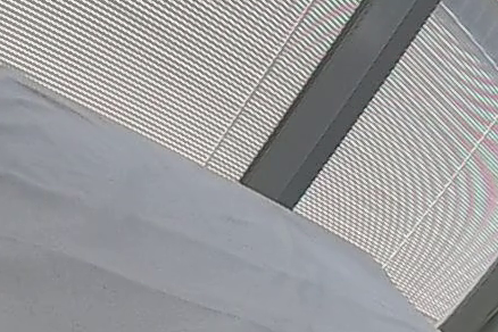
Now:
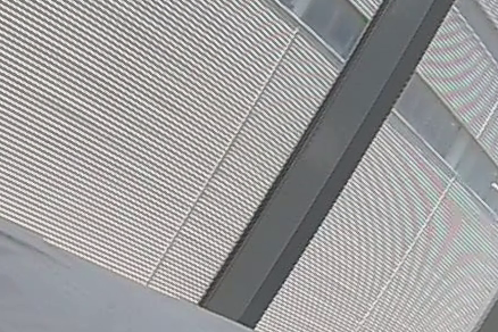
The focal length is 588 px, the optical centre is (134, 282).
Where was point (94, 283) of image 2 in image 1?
[129, 150]
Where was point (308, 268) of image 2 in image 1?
[349, 158]
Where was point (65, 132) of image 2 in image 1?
[105, 2]
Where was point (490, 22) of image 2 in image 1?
out of view
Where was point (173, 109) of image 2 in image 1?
out of view
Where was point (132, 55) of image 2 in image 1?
out of view
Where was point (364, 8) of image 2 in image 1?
out of view
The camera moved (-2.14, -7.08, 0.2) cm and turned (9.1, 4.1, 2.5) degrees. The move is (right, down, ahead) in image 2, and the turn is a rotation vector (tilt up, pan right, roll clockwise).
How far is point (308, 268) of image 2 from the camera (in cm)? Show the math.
Match in image 1: (349, 158)
Lens distortion: too large to triangulate
Depth by eye ≈ 156.7 cm
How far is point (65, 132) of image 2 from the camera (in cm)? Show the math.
Match in image 1: (105, 2)
Lens distortion: too large to triangulate
Depth by eye ≈ 124.8 cm
